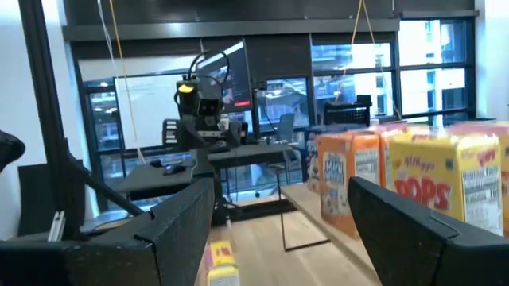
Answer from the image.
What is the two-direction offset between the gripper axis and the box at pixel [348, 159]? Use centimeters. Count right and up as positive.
[9.4, -6.8]
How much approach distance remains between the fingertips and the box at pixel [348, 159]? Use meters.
0.182
